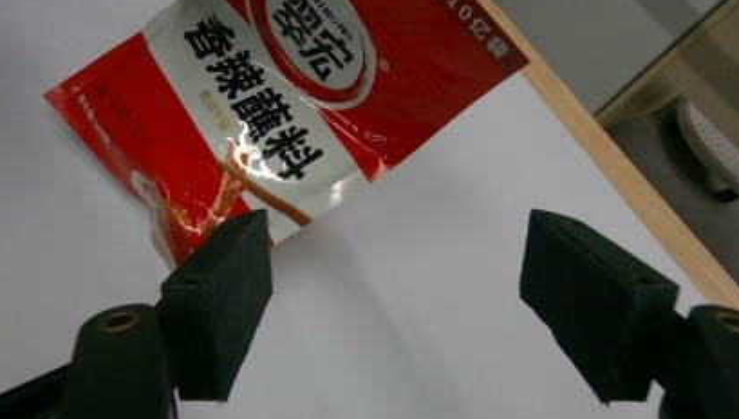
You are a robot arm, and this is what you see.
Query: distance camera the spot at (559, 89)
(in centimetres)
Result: 46.3
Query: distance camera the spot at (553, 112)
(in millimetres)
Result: 403
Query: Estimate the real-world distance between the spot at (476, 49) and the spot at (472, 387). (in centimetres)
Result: 19.1
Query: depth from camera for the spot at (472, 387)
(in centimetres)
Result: 23.8
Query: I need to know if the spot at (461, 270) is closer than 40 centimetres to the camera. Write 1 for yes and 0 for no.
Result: 1
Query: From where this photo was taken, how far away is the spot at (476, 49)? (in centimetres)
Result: 18.4
